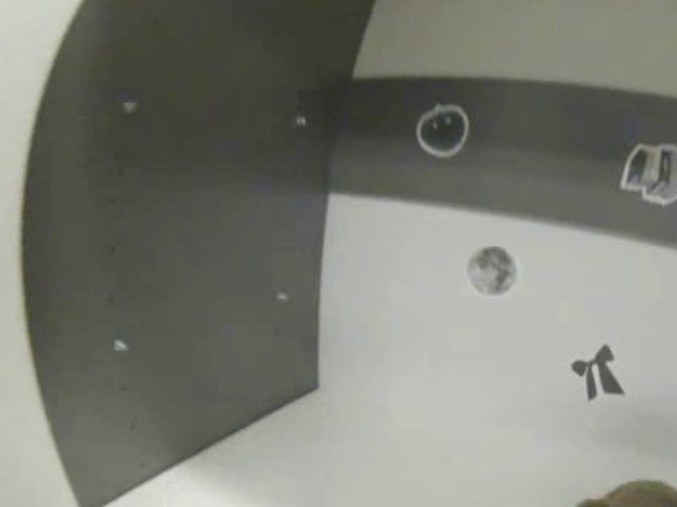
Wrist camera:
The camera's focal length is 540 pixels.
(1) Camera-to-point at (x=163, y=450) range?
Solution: Roughly 338 millimetres.
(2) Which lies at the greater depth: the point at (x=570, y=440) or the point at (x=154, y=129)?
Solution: That's the point at (x=570, y=440).
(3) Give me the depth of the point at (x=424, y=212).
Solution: Around 413 millimetres.
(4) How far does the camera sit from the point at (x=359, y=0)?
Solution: Around 415 millimetres.
